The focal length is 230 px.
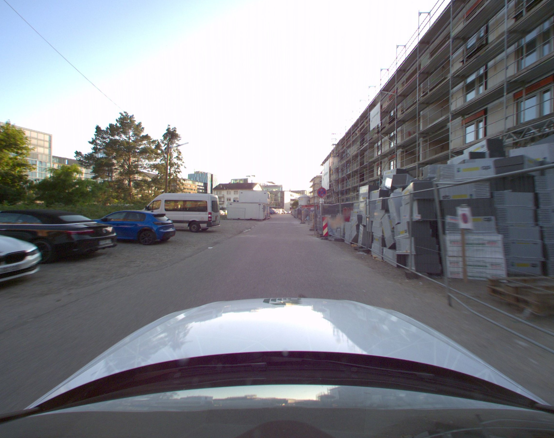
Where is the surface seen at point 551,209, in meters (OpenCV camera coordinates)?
(6.62, -0.22, 5.56)

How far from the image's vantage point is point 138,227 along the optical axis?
1003 cm

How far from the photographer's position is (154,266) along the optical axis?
6738 mm

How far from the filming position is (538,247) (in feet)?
17.9

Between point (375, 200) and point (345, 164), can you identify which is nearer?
point (375, 200)

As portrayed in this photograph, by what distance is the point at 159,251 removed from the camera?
8957 millimetres

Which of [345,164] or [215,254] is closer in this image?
[215,254]

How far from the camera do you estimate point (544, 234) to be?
5.49m

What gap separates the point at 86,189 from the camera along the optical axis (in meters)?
21.5

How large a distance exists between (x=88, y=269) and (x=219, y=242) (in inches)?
247

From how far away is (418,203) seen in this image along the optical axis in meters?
5.49

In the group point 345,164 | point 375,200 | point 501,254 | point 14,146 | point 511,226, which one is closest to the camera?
point 501,254

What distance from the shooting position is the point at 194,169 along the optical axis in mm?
27141

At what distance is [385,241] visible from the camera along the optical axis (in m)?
7.07

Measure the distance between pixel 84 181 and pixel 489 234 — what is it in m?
27.5

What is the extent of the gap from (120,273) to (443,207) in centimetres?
802

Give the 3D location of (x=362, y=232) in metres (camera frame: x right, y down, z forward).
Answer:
(3.44, 0.53, 9.40)

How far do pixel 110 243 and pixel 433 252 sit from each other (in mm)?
9297

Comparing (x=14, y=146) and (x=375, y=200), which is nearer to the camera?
(x=375, y=200)

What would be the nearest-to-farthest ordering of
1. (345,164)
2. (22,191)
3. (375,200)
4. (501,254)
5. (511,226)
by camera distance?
(501,254)
(511,226)
(375,200)
(22,191)
(345,164)

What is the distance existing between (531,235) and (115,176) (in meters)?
50.2

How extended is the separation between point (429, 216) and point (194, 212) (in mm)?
13456

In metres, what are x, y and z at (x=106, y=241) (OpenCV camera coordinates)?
(-5.37, 0.70, 7.44)
